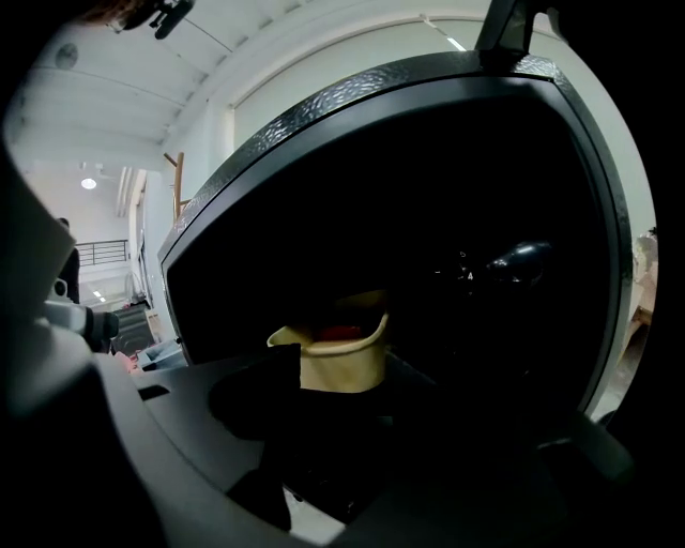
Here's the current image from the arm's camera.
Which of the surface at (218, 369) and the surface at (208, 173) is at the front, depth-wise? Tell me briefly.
Going with the surface at (218, 369).
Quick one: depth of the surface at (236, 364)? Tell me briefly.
Close to 5.6 cm.
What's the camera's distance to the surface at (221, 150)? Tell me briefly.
Maybe 83.0 cm.
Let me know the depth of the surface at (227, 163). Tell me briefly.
7.1 cm or so.
